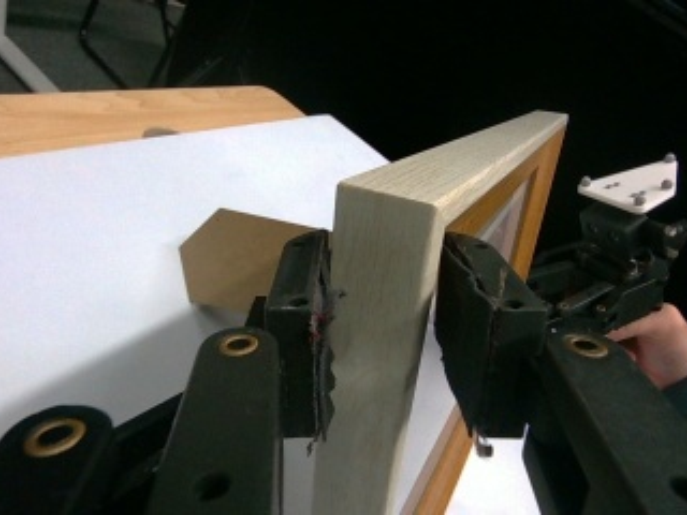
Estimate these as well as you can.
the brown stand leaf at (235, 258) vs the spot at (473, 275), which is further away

The brown stand leaf at (235, 258).

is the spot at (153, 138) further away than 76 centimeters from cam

No.

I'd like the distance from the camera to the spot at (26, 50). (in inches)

59.1 inches.

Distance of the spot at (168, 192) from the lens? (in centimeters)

34.7 centimeters.

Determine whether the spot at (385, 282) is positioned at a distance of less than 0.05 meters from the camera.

No.

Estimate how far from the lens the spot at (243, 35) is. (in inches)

51.5 inches.

